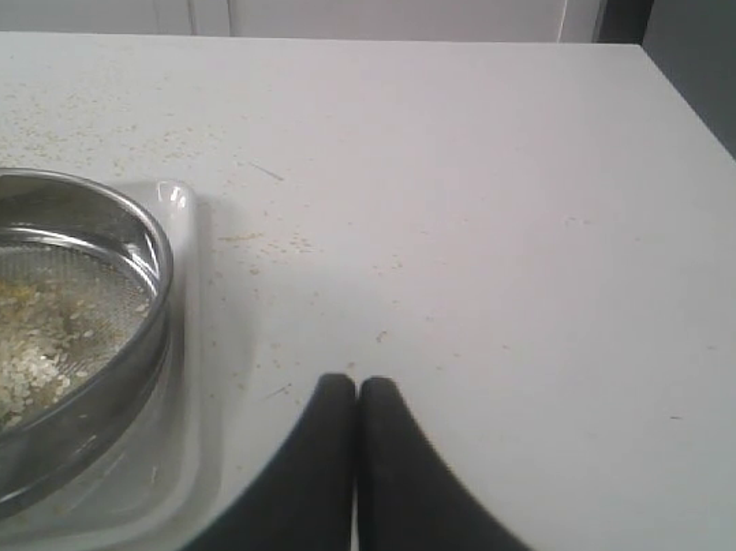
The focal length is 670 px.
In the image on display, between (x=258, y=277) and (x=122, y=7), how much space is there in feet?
2.557

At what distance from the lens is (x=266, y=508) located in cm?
7.6

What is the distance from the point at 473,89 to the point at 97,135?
12.86 inches

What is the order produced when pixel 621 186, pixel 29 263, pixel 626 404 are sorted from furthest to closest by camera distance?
pixel 621 186 → pixel 29 263 → pixel 626 404

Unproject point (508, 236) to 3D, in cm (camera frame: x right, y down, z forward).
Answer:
(9.1, -2.5, 43.5)

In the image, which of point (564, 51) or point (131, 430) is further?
point (564, 51)

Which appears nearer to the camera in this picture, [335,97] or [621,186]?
[621,186]

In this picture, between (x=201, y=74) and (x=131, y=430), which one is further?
(x=201, y=74)

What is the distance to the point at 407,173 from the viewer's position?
0.493 m

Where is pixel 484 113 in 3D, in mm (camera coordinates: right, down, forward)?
(99, -138, 572)

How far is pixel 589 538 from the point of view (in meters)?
0.278

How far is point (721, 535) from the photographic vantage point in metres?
0.280

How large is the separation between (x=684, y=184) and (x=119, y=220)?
1.258 ft

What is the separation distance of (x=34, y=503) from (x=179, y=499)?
0.057m

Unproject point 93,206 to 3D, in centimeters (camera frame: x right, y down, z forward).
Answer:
(-15.4, -3.9, 37.5)

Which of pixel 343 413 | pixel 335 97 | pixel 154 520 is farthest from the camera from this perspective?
pixel 335 97

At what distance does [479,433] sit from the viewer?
31.6 cm

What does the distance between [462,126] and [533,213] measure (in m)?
0.131

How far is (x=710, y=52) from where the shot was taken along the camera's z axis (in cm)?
68.3

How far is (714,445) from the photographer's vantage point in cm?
31.4

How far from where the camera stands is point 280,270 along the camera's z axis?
40.4 centimetres

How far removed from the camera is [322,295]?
0.389 m

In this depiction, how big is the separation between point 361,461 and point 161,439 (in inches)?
9.45
